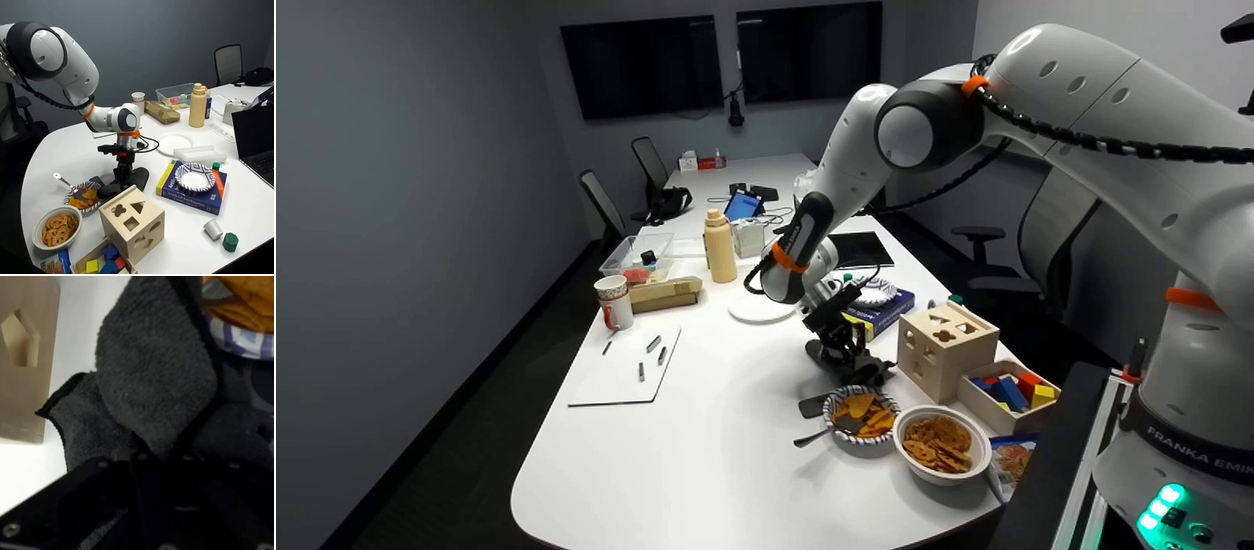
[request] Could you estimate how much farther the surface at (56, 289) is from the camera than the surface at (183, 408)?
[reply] 3.5 inches
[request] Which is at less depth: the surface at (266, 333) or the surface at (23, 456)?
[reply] The surface at (266, 333)
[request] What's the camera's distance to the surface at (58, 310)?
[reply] 9.1 inches
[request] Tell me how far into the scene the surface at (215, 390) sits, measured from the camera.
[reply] 5.8 inches
